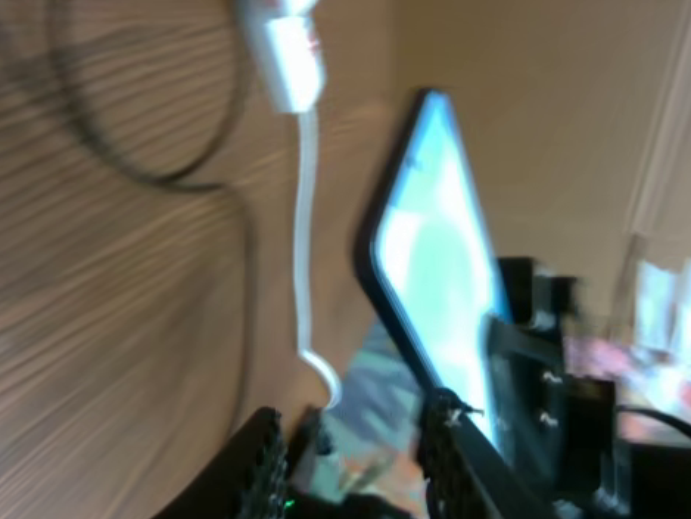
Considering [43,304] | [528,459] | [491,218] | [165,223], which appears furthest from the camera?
[491,218]

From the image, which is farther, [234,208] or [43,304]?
[234,208]

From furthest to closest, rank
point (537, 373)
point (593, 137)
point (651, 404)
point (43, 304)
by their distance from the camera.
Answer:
point (651, 404) > point (593, 137) > point (43, 304) > point (537, 373)

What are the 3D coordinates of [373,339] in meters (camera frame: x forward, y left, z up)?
(1.113, -0.064, -0.186)

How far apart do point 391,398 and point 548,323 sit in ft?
3.127

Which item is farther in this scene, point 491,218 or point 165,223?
point 491,218

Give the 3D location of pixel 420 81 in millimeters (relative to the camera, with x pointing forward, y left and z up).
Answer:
(831, -130, 308)

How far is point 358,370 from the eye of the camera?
1165mm

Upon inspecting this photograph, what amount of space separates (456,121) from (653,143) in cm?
31.1

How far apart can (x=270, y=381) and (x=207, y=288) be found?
183mm

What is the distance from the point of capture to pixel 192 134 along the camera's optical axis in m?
0.352

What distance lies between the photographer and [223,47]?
1.221 feet

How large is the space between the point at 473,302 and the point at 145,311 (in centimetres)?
23.4

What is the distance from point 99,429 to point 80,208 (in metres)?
0.143

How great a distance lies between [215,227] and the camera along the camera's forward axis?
0.398 m

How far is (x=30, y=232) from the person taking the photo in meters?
0.240

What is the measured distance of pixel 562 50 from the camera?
2.434 ft

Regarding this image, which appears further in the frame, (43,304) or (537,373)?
(43,304)

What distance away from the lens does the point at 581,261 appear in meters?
0.875

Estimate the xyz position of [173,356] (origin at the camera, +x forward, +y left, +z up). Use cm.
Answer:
(36.7, 13.3, -7.4)

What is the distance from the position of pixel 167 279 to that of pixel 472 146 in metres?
0.651

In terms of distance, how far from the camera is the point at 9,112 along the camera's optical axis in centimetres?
22.2

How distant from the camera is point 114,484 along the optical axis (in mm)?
324
